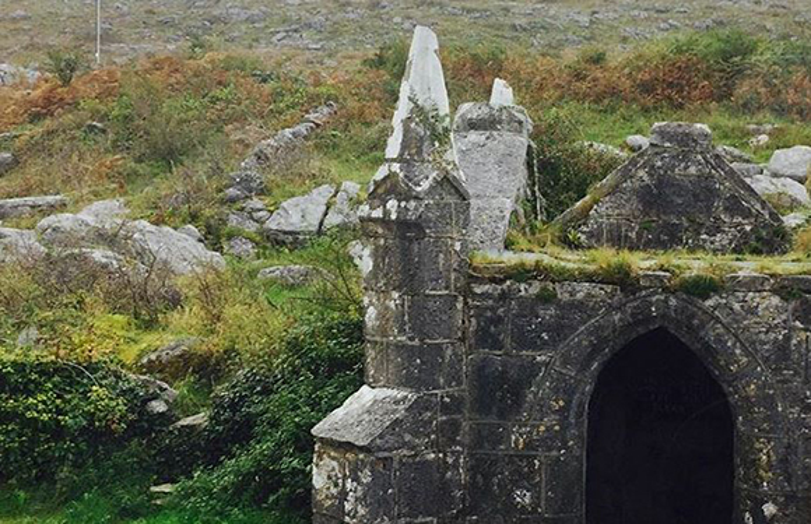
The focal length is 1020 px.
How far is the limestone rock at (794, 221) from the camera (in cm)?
971.9
